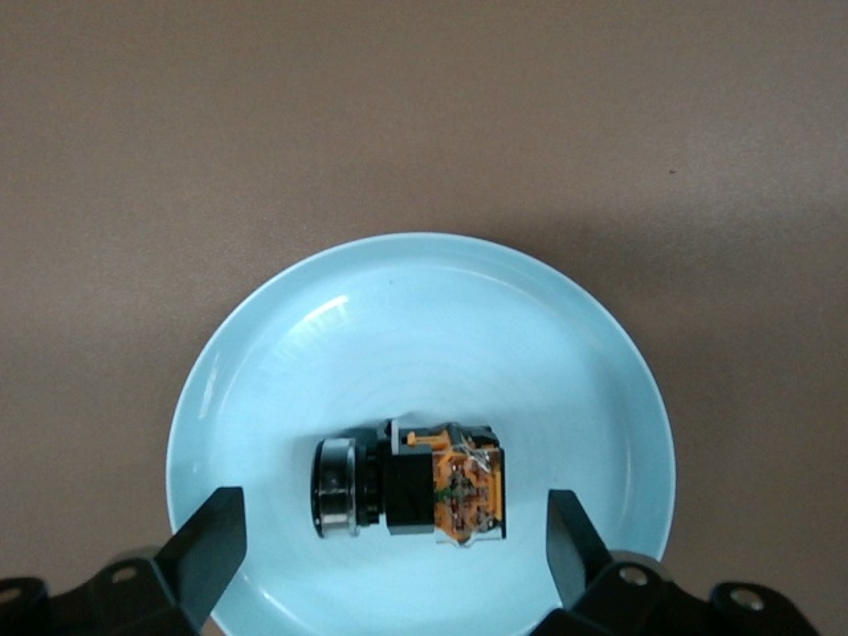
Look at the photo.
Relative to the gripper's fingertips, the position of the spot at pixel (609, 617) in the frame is lower.
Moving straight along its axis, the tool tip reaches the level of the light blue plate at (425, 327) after 3.5 centimeters.
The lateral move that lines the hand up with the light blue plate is 0.9 centimeters right.
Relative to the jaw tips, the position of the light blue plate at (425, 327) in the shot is higher.
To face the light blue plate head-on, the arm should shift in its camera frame up.
